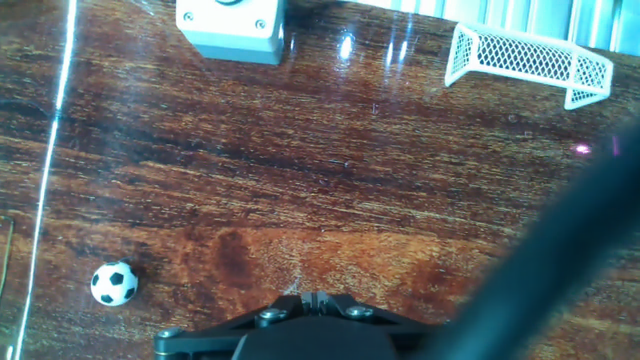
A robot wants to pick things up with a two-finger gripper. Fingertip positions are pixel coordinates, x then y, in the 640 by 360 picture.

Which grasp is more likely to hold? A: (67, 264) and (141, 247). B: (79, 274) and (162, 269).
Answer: B

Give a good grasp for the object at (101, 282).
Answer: [[108, 250], [134, 310]]

